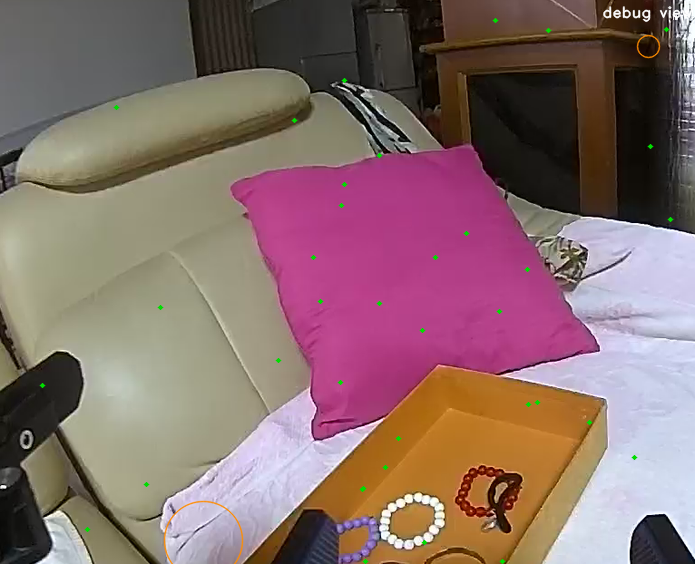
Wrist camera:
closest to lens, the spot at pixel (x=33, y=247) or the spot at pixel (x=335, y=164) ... spot at pixel (x=33, y=247)
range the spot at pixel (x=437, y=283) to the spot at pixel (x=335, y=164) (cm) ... 41
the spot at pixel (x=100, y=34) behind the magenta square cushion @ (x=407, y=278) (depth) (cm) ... 298
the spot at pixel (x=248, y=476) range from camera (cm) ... 61
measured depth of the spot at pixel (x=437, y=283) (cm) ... 68
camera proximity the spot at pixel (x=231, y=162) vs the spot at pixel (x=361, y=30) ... spot at pixel (x=231, y=162)
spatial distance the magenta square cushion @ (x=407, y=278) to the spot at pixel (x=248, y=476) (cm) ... 30
